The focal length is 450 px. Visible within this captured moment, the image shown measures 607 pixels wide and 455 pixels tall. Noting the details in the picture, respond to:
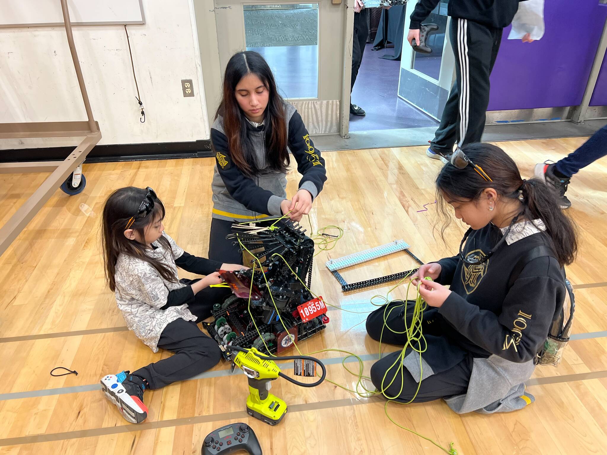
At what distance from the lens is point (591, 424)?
1.46 m

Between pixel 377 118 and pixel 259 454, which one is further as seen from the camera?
pixel 377 118

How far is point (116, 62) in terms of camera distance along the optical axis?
3049 mm

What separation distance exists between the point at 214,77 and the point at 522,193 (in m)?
2.56

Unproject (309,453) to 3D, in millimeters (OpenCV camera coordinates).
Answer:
(18, 704, 1392)

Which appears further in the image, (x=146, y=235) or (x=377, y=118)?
(x=377, y=118)

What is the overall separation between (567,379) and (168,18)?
117 inches

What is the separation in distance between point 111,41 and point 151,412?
8.18ft

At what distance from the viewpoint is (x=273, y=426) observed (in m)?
1.47

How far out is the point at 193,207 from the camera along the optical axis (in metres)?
2.72

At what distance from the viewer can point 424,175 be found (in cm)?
310

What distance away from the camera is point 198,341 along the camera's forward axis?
1643 mm

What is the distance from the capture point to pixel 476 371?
4.70 feet

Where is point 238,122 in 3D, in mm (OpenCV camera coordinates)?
(-269, -435, 1857)

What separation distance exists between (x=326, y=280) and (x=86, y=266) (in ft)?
3.96

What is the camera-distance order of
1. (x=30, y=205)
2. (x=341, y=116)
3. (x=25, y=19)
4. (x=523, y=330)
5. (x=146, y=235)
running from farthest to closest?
(x=341, y=116)
(x=25, y=19)
(x=30, y=205)
(x=146, y=235)
(x=523, y=330)

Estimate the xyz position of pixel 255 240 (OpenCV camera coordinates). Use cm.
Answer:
(-18, 5, 168)

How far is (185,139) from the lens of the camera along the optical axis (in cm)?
337

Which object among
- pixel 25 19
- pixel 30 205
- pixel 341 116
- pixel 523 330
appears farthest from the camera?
pixel 341 116

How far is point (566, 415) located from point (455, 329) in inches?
18.0

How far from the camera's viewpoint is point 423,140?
361 cm

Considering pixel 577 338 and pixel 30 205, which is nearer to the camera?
pixel 577 338

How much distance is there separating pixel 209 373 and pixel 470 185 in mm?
1133
